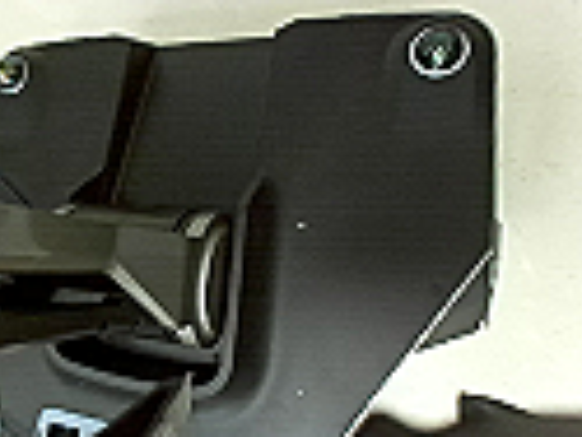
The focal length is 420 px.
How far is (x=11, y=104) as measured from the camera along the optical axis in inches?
21.03

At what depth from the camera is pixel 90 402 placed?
418mm

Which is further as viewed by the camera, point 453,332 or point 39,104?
point 39,104

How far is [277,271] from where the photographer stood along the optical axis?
1.312ft

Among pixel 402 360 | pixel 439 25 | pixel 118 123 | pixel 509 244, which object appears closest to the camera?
pixel 402 360

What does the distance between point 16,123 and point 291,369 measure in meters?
0.468

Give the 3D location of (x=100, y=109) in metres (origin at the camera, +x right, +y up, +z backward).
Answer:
(-0.234, 0.135, -0.500)

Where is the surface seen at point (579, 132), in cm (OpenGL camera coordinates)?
(41.3, 12.4, -63.6)

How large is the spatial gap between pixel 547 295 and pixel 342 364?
1.291 feet

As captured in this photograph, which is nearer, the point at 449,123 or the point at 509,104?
the point at 449,123

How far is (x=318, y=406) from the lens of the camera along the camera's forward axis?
1.220 feet

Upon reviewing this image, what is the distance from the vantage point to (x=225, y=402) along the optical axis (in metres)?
0.379

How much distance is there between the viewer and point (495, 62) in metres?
0.415

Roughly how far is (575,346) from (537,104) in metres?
0.349

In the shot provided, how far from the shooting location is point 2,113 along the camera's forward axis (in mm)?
534

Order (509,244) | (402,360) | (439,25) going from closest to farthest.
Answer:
(402,360), (439,25), (509,244)

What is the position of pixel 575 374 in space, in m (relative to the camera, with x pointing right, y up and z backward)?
(0.381, -0.211, -0.596)

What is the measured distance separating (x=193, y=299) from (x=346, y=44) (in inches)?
11.95

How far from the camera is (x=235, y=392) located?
379mm

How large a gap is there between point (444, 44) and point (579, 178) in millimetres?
355

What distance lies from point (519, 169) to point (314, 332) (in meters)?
0.442

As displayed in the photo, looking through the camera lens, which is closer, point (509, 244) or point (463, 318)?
point (463, 318)

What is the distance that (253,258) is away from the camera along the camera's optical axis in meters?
0.399
